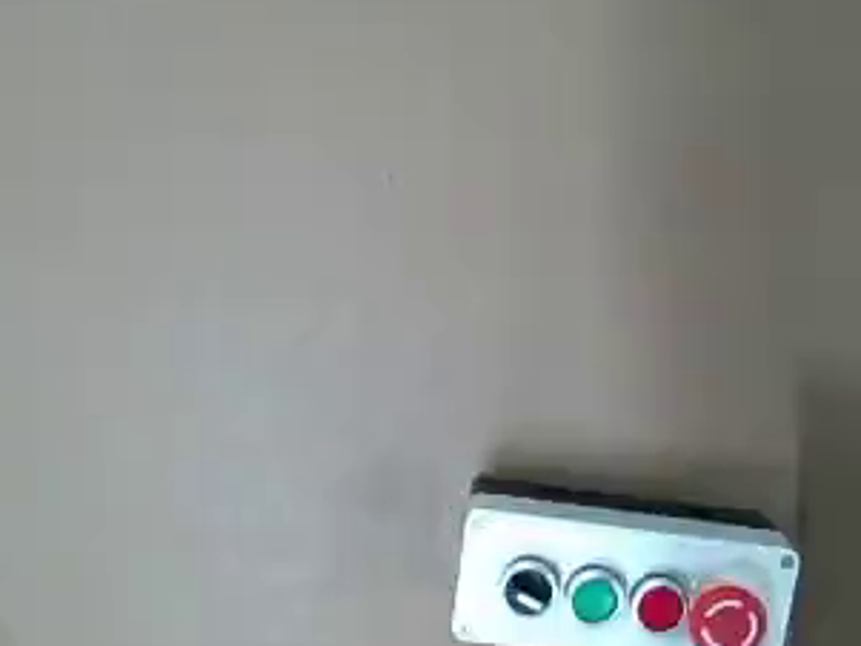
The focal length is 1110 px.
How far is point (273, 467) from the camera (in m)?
0.621
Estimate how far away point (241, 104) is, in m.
0.581
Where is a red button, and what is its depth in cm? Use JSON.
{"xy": [727, 613], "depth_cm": 54.5}
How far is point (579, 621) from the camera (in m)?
0.557
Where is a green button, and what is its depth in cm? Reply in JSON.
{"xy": [593, 598], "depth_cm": 55.5}
